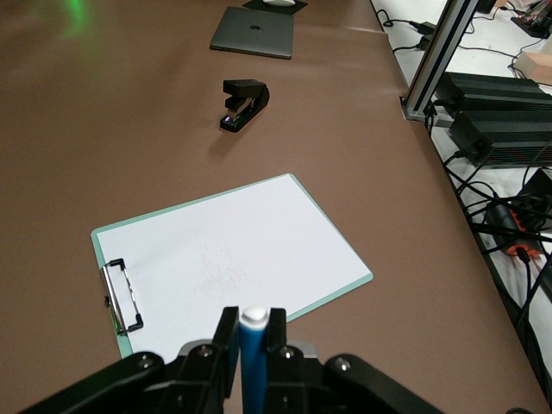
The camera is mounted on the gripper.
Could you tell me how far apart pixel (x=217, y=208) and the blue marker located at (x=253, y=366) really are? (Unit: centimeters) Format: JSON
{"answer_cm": 34.9}
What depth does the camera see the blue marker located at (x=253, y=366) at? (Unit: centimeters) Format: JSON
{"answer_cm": 15.6}
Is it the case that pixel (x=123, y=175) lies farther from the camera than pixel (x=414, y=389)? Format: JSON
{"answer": true}
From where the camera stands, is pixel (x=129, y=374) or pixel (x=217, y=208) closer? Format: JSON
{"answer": "pixel (x=129, y=374)"}
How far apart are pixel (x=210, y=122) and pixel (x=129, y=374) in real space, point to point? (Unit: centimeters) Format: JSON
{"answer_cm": 57.4}
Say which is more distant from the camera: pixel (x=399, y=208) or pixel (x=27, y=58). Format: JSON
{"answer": "pixel (x=27, y=58)"}
